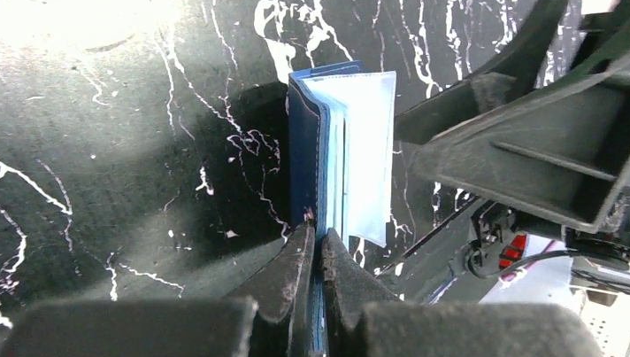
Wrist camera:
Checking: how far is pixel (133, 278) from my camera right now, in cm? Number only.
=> 18.8
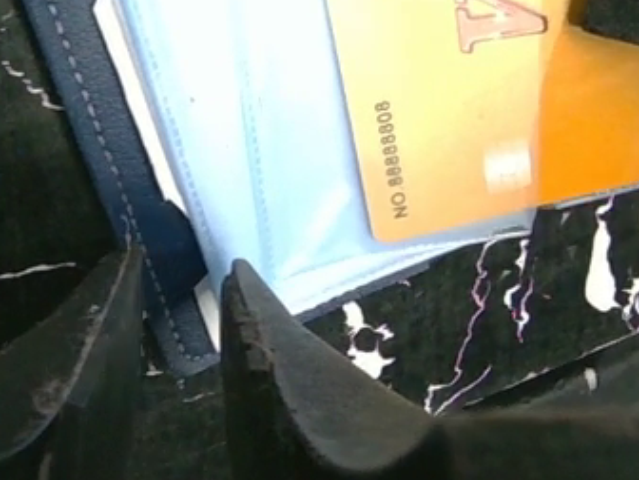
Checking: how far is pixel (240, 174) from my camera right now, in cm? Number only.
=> 14.8
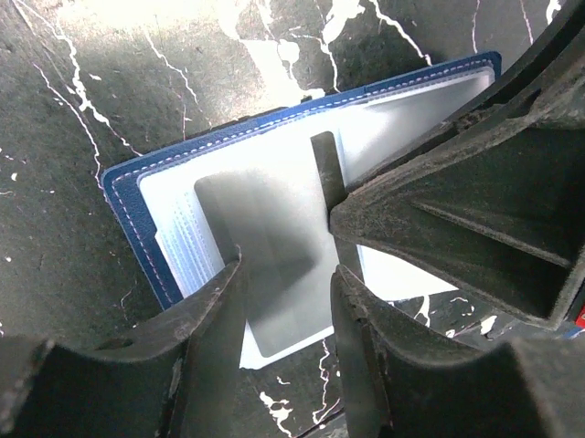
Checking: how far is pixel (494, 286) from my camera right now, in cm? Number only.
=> 12.6
